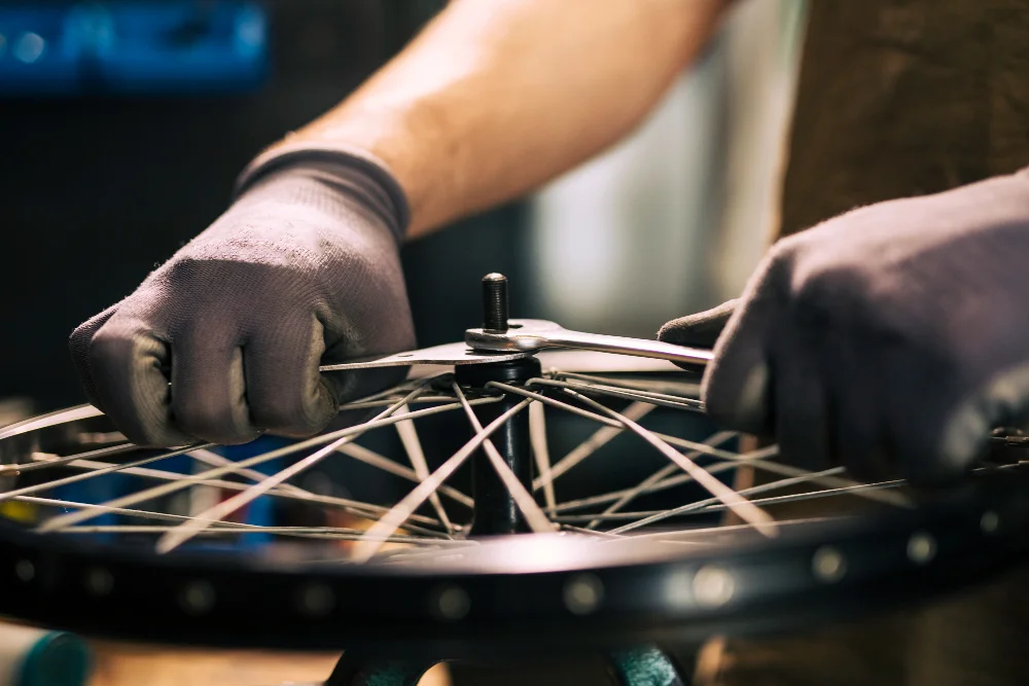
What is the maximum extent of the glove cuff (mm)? About 79 millimeters
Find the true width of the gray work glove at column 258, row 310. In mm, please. About 90 millimeters
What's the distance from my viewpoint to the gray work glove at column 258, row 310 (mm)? About 515 millimeters
